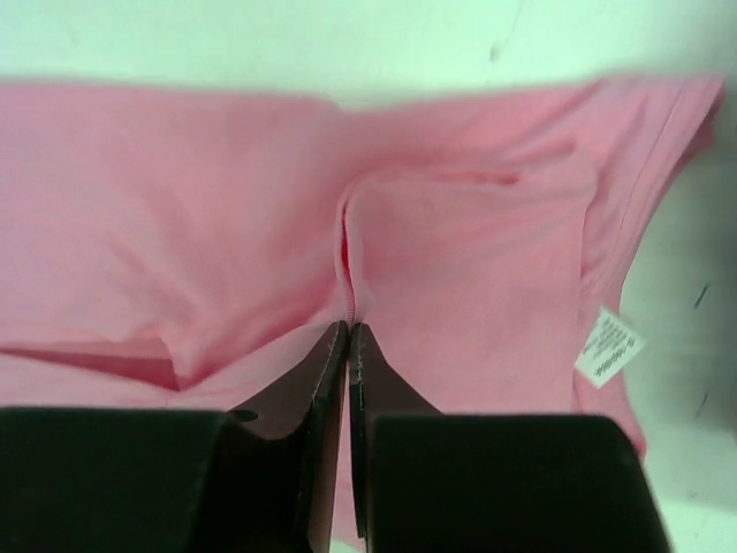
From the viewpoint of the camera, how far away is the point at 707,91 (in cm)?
18.3

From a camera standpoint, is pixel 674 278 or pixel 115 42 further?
pixel 674 278

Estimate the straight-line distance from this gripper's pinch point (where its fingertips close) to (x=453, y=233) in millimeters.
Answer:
82

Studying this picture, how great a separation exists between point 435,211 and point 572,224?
0.203 ft

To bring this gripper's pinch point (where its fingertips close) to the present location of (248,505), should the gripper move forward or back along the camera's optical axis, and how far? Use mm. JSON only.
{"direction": "back", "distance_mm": 111}

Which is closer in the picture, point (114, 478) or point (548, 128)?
point (114, 478)

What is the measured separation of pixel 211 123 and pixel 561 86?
15.4 cm

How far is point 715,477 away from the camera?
24.3cm

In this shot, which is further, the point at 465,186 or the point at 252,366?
the point at 252,366

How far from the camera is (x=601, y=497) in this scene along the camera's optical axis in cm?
3.1

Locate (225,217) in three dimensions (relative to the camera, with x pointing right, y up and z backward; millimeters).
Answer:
(-67, 31, -211)

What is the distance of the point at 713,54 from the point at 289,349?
0.735 feet

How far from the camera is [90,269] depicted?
0.707ft

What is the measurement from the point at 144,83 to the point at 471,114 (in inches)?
5.66

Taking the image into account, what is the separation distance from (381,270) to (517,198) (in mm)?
68

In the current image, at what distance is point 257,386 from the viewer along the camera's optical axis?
0.711ft

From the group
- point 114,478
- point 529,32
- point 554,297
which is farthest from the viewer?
point 554,297

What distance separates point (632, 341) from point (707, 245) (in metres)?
0.056

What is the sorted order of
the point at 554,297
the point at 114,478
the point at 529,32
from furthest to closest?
1. the point at 554,297
2. the point at 529,32
3. the point at 114,478

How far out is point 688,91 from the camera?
0.184m

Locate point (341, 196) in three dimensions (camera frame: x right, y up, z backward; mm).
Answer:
(-12, 39, -204)

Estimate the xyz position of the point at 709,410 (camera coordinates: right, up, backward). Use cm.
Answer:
(17.7, -6.6, -23.2)

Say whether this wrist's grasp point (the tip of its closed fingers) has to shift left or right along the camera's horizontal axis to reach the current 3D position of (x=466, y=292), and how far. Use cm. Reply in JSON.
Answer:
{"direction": "right", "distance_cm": 5.3}

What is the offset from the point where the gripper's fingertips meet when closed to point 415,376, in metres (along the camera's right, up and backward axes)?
(0.029, -0.029, -0.075)

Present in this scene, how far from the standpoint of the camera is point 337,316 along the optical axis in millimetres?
211

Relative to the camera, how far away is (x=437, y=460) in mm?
32

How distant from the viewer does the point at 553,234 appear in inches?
8.02
